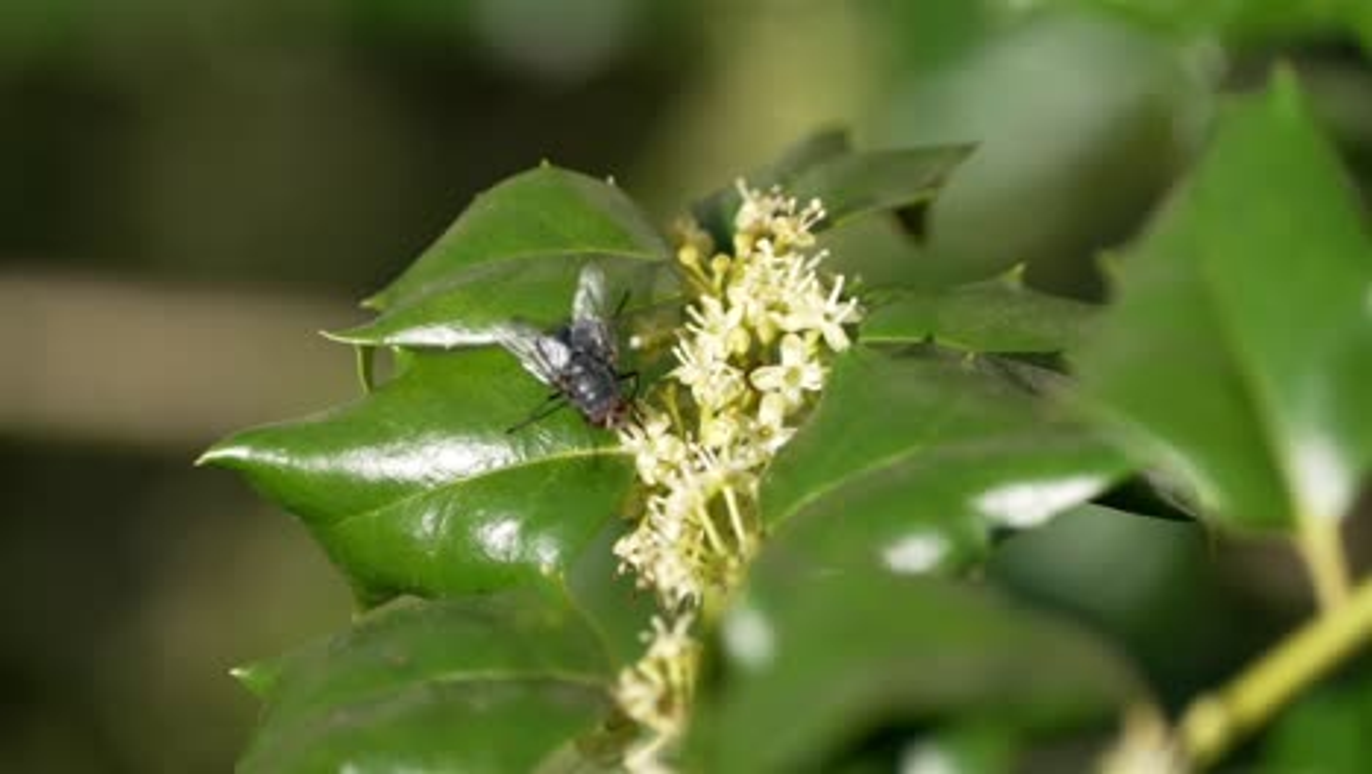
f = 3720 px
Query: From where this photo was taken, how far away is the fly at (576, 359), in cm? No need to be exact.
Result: 25 centimeters
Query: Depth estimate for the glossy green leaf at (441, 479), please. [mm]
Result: 249 millimeters
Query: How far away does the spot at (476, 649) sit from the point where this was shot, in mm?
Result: 229 millimeters
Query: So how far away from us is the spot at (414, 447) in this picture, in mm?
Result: 249 millimeters
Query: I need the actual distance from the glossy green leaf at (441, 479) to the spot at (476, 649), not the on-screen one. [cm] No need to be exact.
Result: 2 centimeters
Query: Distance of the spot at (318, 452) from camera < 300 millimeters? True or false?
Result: true
